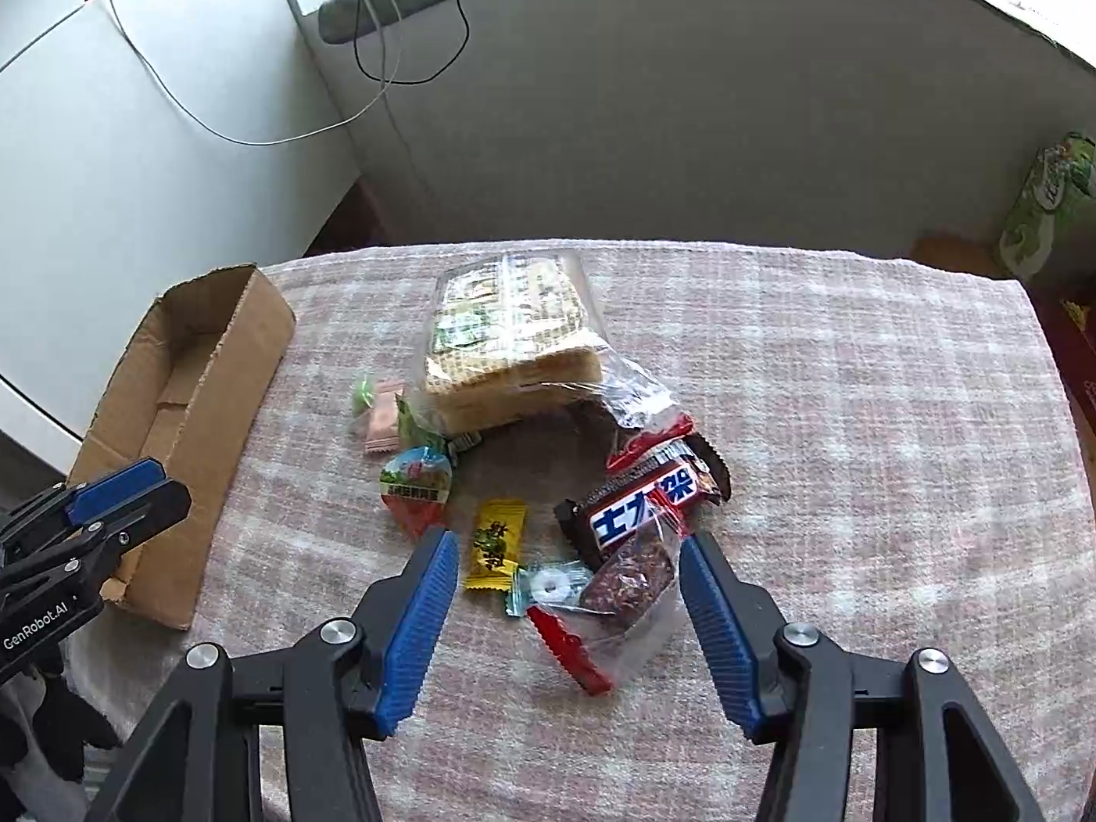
Identify the smaller object in real life: the bread seen at (514, 344) or the yellow sachet seen at (502, 517).
=> yellow sachet
In camera-relative terms, what left/right, up/down and forward/back movement carries the yellow sachet seen at (502, 517) to the position of the box seen at (202, 421)? (in cm) No need to be exact.
=> left by 19, up by 5, forward by 1
If the pink-and-white checked cloth seen at (883, 411) stays put, which way does the bread seen at (514, 344) go to reach it, right or left?
=> right
Image-space vertical direction of the bread seen at (514, 344) relative to the yellow sachet seen at (502, 517): up or down?
=> up
